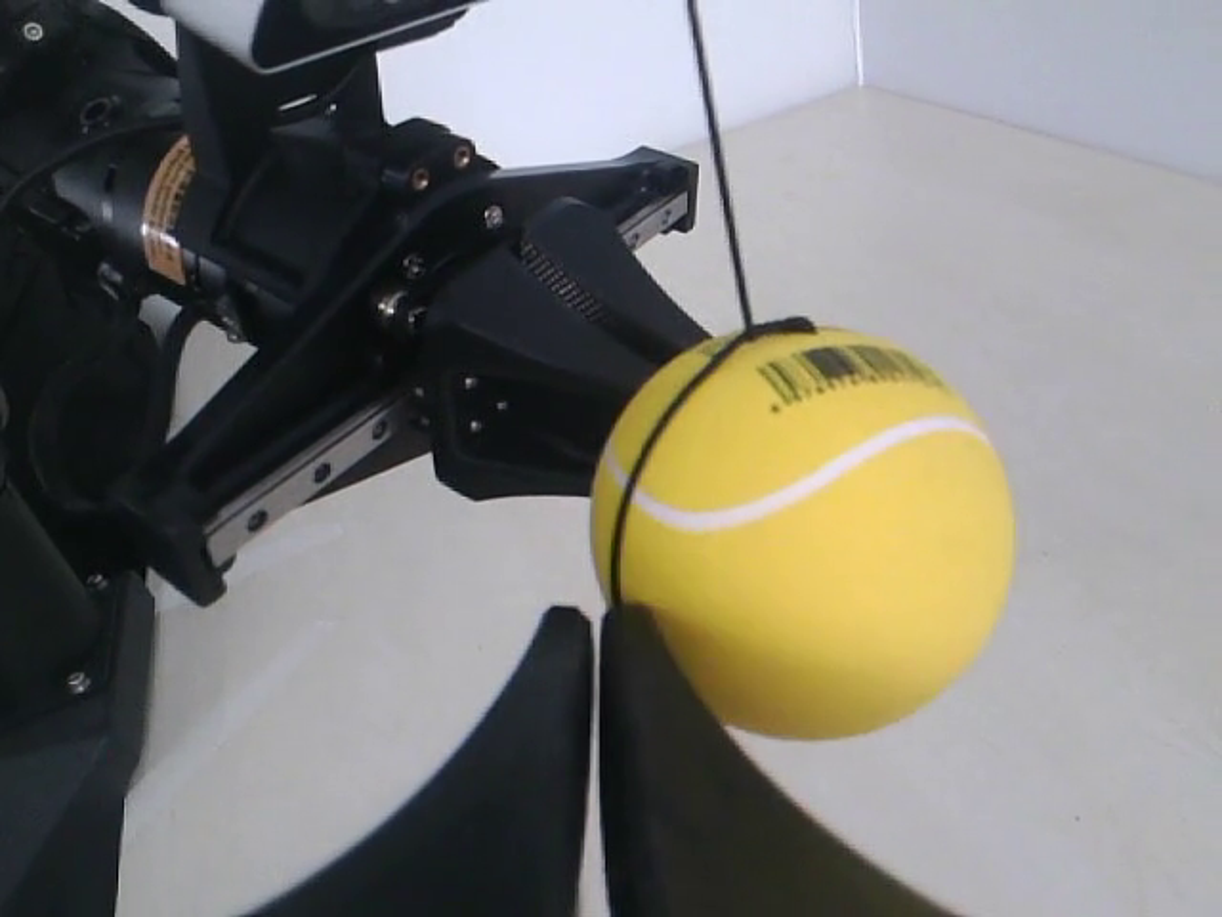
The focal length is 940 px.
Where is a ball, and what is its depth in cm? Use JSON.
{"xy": [816, 549], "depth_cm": 10.7}
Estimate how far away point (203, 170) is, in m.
0.194
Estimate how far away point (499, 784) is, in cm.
7.6
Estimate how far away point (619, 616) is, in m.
0.111
